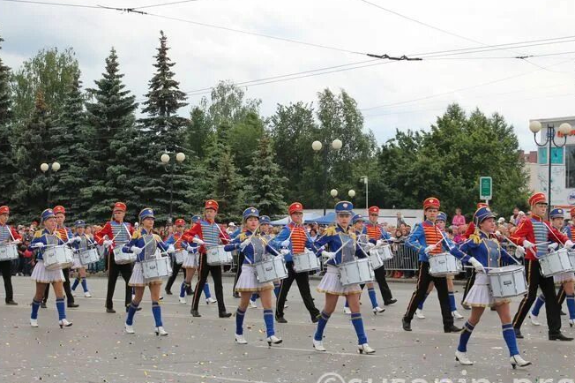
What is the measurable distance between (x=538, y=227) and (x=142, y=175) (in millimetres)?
38083

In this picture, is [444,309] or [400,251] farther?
[400,251]

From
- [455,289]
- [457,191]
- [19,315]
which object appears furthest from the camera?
[457,191]

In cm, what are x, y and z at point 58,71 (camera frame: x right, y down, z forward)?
(-1863, -973, 7325)

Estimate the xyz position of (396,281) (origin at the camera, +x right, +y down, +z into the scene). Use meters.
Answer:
(3.40, 2.79, 28.26)

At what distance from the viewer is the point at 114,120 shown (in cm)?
5127

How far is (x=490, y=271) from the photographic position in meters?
11.3

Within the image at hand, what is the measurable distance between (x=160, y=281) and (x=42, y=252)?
268cm

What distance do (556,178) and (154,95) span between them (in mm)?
24136

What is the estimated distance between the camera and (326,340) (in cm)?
1425

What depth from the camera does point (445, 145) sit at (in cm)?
7514

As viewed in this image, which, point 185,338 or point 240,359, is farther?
point 185,338

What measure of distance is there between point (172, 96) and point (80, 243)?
28.5 m

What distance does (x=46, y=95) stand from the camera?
72.6m

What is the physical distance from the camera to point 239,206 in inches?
2216

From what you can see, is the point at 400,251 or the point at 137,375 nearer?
the point at 137,375

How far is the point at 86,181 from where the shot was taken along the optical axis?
51672mm

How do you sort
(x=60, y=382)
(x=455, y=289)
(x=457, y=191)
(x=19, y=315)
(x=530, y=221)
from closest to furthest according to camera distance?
(x=60, y=382), (x=530, y=221), (x=19, y=315), (x=455, y=289), (x=457, y=191)

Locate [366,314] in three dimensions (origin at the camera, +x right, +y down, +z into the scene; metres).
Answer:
(1.59, 2.47, 18.18)

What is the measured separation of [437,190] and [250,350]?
61779 millimetres

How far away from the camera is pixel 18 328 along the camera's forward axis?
53.9 feet

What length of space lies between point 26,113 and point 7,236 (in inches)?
2104

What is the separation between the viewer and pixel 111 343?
14.2 m
